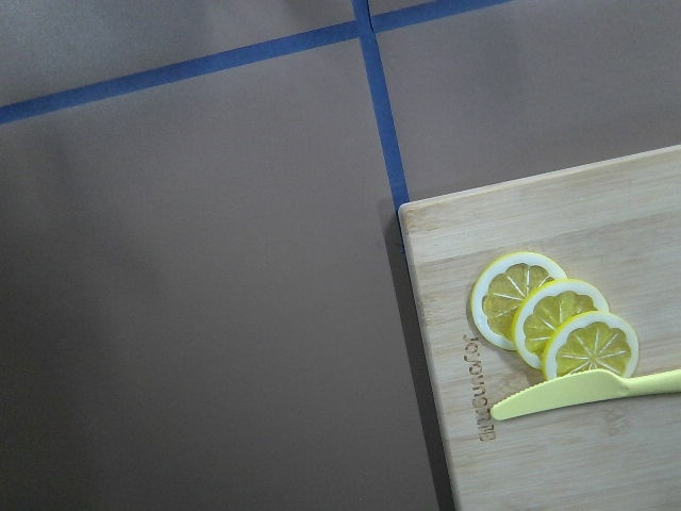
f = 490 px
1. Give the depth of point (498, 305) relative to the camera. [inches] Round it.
12 inches
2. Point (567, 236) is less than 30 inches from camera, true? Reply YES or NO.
YES
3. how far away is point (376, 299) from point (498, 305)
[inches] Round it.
3 inches
